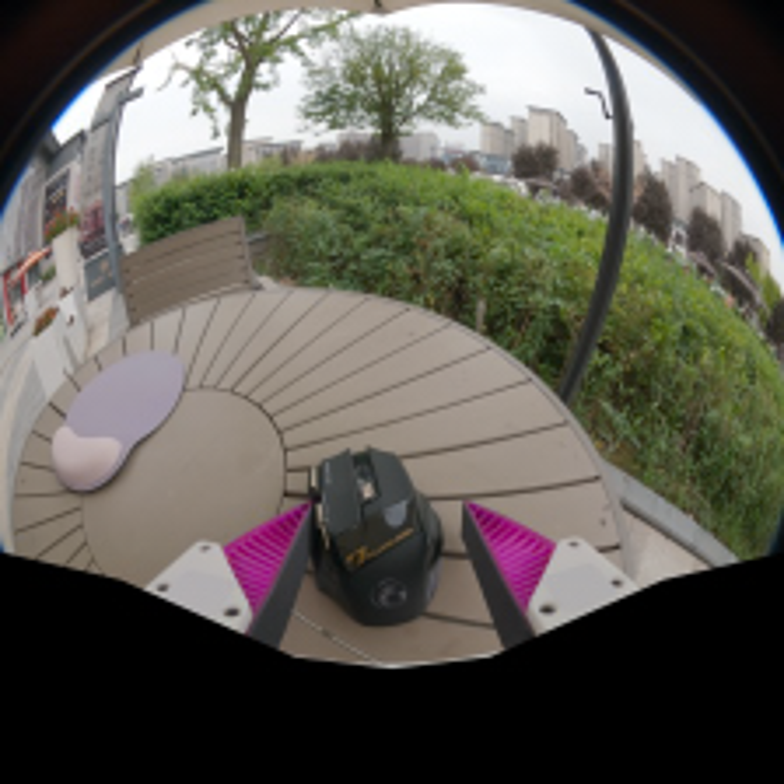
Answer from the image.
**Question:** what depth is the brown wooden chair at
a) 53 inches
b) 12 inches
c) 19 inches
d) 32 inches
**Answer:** d) 32 inches

